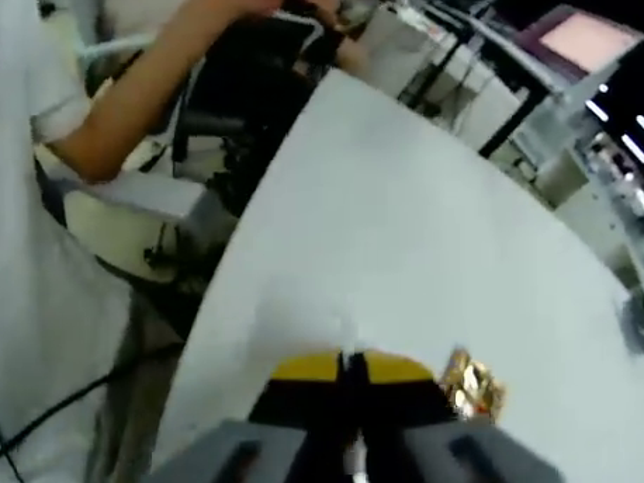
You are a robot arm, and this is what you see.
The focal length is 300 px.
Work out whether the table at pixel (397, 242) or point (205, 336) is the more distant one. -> the table at pixel (397, 242)
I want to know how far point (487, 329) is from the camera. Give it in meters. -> about 0.199 meters
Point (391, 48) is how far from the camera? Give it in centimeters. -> about 135.7 centimeters
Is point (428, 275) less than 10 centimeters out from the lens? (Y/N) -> N
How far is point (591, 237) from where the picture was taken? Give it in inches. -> about 68.6 inches
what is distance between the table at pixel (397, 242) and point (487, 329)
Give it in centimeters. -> about 10.3 centimeters
